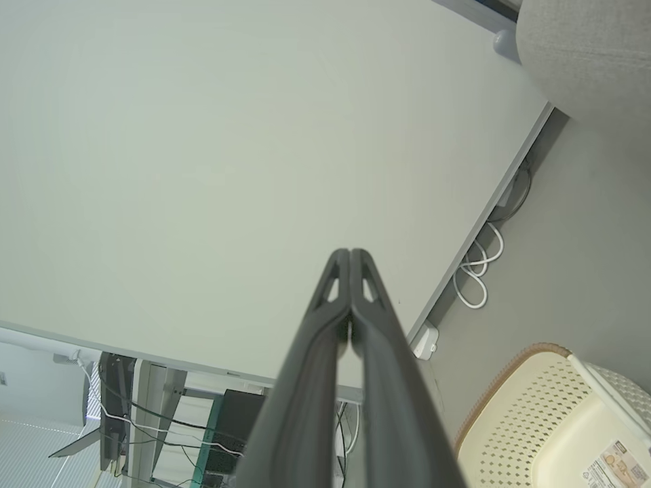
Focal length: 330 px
Compute the depth of the spot at pixel [234, 139] in camera coordinates. Reply in plain English.
Answer:
Depth: 0.623 m.
Compute the depth of the spot at pixel [135, 96] in camera coordinates. Reply in plain English.
Answer:
Depth: 0.583 m.
Compute the depth of the spot at pixel [24, 177] in camera coordinates. Reply in plain English.
Answer:
Depth: 0.642 m.
Compute the depth of the spot at pixel [405, 144] in camera coordinates. Reply in plain English.
Answer:
Depth: 0.631 m.
